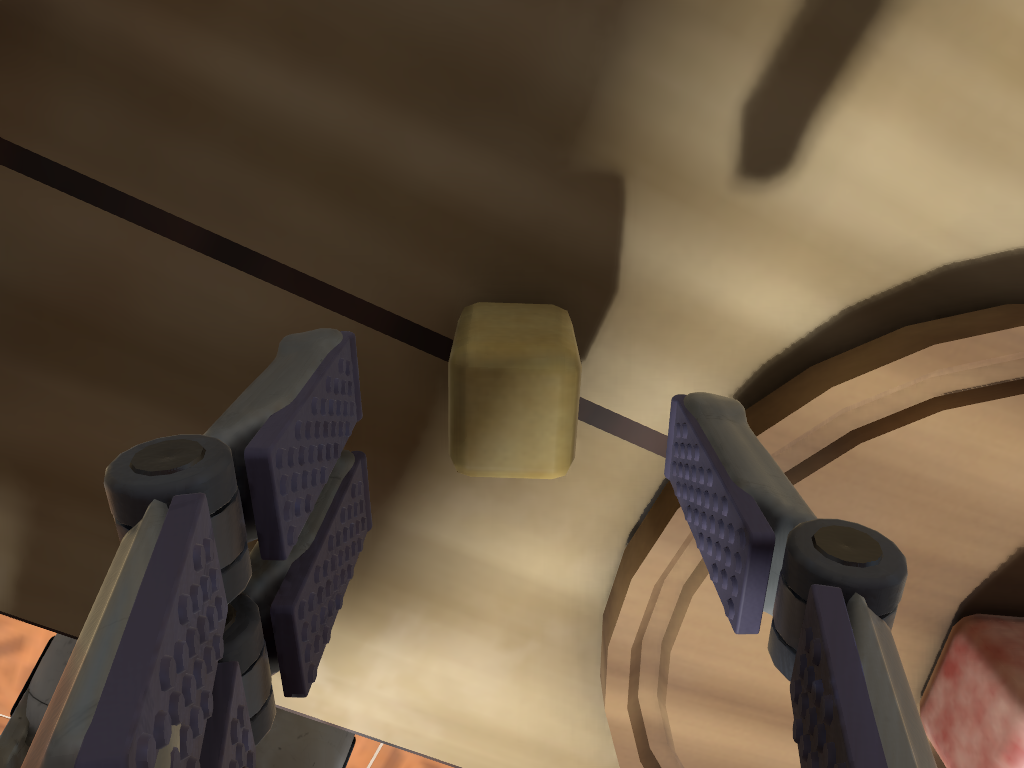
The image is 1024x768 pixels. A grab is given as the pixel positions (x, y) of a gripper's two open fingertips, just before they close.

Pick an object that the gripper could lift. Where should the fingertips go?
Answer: [[412, 365], [612, 370]]

